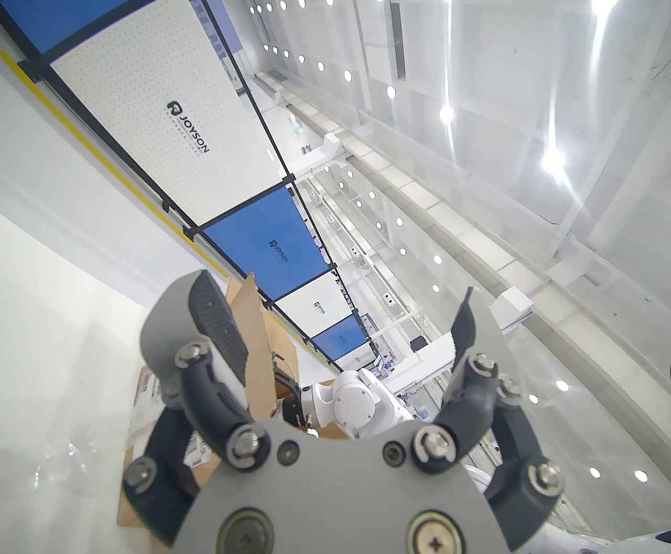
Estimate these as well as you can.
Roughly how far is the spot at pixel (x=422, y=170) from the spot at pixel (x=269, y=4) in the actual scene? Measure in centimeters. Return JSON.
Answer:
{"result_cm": 1012}
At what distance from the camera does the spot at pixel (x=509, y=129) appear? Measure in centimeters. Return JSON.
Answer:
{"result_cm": 642}
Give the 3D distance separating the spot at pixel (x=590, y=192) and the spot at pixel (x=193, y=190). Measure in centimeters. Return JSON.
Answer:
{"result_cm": 811}
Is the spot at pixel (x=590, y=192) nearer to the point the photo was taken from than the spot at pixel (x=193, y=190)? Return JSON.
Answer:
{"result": false}
